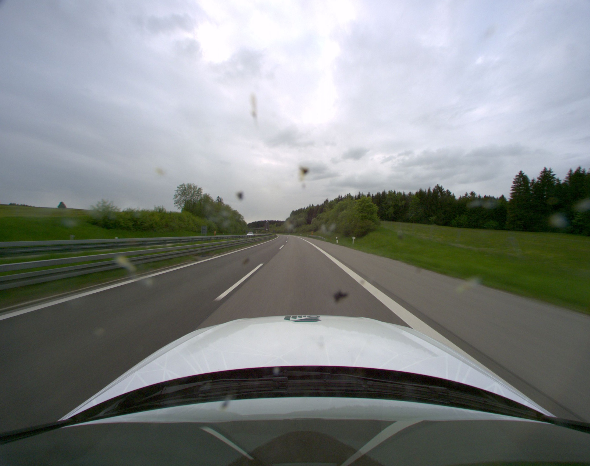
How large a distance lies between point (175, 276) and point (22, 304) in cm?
373

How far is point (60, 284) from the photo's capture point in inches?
235

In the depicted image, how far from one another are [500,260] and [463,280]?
8160 millimetres

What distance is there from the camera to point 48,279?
5773 millimetres

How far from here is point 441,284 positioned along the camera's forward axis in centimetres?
626

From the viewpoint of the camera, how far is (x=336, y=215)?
71.3 meters

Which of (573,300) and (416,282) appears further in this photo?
(416,282)

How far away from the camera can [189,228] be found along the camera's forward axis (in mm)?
66798

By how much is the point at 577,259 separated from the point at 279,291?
27702 mm

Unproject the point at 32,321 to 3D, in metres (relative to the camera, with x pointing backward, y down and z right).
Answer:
(-4.07, 1.63, -4.92)

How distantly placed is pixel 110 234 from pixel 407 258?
43.6m

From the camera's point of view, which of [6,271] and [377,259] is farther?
[377,259]

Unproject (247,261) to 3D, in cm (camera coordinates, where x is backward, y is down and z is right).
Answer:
(-1280, 168, -300)

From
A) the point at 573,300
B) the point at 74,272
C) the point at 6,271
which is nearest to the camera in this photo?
the point at 573,300

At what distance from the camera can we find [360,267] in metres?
9.64

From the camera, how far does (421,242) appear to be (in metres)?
21.6

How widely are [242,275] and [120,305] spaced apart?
3744 mm

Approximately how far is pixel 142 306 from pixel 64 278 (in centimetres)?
357

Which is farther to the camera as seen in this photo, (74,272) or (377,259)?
(377,259)

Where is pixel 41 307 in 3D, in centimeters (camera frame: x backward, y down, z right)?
(-493, 167, -574)

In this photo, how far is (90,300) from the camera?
5.40 m

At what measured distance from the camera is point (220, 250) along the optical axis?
18.4 meters

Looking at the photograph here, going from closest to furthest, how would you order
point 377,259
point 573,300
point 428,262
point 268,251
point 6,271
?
point 573,300 < point 6,271 < point 428,262 < point 377,259 < point 268,251
